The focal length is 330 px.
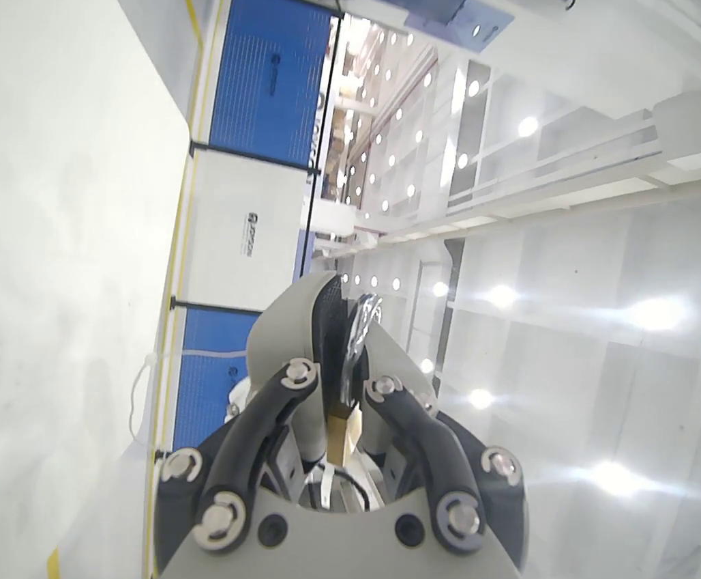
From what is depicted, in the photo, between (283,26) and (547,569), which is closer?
(283,26)

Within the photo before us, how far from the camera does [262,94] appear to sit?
2984mm

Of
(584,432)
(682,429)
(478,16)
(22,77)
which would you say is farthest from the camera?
(584,432)

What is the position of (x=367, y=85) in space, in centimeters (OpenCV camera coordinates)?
(36.7, -449.5, 726.2)

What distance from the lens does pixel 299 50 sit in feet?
9.843

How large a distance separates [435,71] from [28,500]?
8.070 metres

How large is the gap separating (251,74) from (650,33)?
12.303 feet

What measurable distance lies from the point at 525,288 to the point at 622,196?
184.8 centimetres

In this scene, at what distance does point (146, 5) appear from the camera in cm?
163.2

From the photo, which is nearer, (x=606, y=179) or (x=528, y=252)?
(x=606, y=179)

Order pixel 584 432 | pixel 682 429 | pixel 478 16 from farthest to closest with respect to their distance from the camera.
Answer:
pixel 584 432
pixel 682 429
pixel 478 16

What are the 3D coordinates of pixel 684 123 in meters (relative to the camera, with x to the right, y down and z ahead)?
(3.568, -1.785, 3.259)

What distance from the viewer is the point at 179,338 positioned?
305.3 centimetres

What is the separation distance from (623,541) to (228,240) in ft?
20.941

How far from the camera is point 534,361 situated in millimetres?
5268

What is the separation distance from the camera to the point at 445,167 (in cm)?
643.8

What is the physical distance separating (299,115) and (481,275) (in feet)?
14.755

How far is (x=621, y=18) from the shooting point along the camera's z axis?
9.116 ft

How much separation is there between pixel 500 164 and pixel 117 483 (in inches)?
262.52

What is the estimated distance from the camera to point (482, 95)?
604.2 cm

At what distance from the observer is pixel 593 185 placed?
14.584 feet

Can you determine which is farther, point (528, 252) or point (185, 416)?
point (528, 252)

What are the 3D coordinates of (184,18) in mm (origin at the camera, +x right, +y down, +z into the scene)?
(-1127, -1836, 2162)
